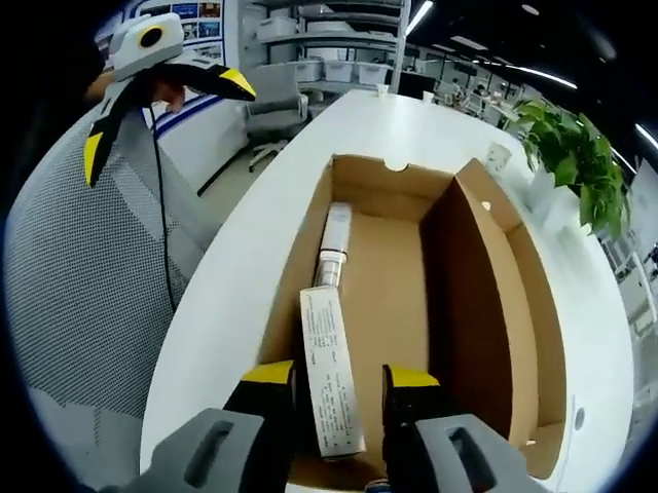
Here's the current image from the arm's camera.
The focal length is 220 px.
- Depth of the white roll near [334, 238] from the viewer? Tell me briefly.
- I'd estimate 22.7 centimeters.
- Depth of point [211, 143] from the viewer? Tell me briefly.
- I'd estimate 142.0 centimeters.
- Depth of the box near [396, 308] from the viewer? Tell me briefly.
- I'd estimate 21.5 centimeters.
